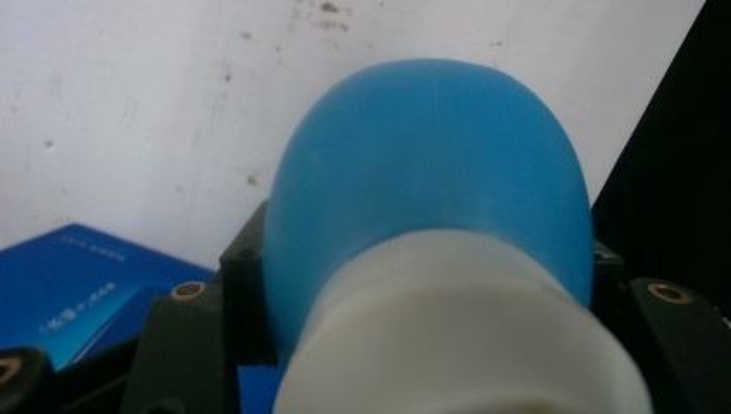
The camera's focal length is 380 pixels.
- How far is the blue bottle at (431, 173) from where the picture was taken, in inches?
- 3.3 in
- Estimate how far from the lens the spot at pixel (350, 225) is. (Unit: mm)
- 84 mm
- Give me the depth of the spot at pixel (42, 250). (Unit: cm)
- 25.5 cm
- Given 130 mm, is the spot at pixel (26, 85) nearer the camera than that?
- No
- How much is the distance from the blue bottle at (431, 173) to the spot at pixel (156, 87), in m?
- 0.260 m
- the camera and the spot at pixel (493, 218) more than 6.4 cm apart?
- Yes
